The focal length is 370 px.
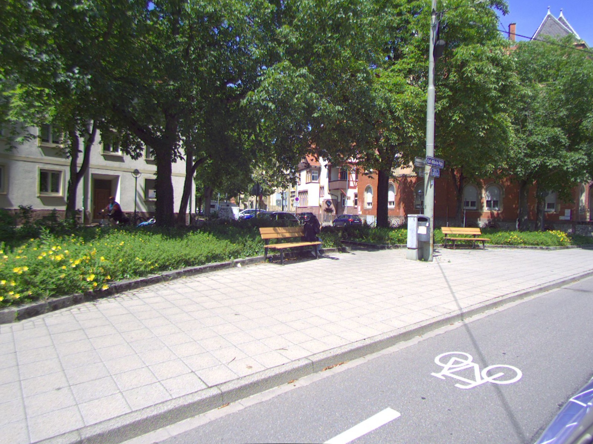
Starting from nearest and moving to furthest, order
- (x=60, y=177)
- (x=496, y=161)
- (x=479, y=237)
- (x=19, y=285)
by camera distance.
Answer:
(x=19, y=285), (x=479, y=237), (x=496, y=161), (x=60, y=177)

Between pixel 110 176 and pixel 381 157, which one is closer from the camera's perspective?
pixel 381 157

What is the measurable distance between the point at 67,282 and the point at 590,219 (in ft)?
134

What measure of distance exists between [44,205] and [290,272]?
2158cm

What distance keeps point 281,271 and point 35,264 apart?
4383mm

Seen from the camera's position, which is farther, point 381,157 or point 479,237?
point 381,157

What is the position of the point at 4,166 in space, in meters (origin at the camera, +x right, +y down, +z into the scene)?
(-16.88, -3.10, 20.76)

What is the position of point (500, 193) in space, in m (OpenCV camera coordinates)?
(19.61, -2.62, 35.84)

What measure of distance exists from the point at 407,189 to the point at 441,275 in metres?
29.0

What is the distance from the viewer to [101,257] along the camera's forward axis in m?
5.34

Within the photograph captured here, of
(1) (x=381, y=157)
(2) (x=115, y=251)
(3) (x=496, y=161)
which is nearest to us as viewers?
(2) (x=115, y=251)

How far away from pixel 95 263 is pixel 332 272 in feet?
15.1

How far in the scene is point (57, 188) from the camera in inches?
917

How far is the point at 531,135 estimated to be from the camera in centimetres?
1924

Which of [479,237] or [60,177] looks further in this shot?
[60,177]

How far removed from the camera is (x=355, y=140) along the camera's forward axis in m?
12.6

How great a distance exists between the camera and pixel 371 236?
50.6 ft

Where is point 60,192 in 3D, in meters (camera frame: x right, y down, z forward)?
(-15.17, -1.83, 23.20)

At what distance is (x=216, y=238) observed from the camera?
886 cm

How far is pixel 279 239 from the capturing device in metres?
10.2

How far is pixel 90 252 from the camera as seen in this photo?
213 inches

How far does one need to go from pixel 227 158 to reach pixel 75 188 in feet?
44.1

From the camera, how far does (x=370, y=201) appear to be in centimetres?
4290
